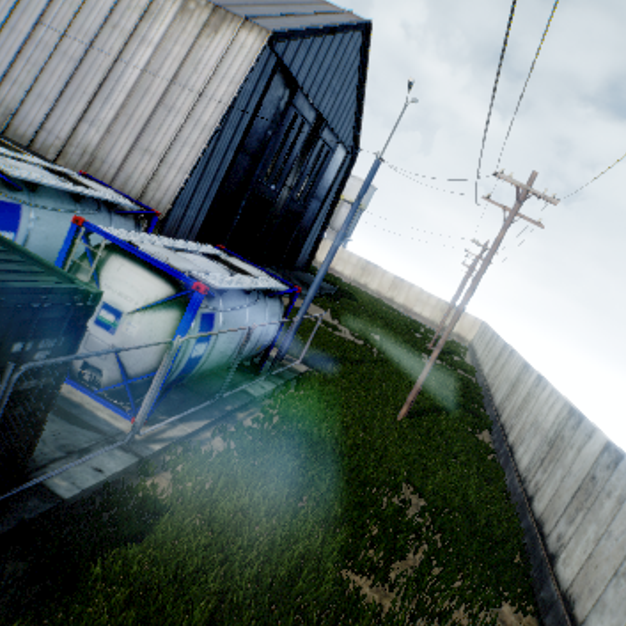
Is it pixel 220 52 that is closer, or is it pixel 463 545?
pixel 463 545

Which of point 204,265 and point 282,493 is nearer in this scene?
point 282,493

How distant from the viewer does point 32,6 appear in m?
27.6

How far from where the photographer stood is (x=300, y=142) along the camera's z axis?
35.7 m

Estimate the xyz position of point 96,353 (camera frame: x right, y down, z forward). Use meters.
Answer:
(-2.83, 0.56, 7.61)

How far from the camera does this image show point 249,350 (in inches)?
608

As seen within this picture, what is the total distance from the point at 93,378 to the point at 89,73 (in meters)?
20.2

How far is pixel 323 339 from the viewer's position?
28066 millimetres

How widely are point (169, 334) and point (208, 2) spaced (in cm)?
2114

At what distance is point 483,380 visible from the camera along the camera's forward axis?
1518 inches

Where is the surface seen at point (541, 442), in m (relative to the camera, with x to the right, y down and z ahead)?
(7.38, 4.19, 17.71)

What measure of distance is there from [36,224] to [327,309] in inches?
1043

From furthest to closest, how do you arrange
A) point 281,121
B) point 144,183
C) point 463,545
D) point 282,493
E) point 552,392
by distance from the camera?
1. point 281,121
2. point 144,183
3. point 552,392
4. point 463,545
5. point 282,493

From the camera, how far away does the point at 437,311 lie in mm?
68352

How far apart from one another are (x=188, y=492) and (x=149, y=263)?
439 cm

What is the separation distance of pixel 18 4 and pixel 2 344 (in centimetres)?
2791

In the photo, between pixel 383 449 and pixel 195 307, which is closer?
pixel 195 307

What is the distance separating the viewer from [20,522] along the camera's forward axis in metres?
7.15

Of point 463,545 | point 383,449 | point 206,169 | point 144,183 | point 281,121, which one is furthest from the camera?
point 281,121

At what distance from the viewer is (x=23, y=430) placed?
7.00m

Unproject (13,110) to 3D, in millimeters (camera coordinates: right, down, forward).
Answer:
(-13464, -9043, 26844)

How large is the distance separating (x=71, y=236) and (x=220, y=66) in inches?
685

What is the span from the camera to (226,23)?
2614 cm
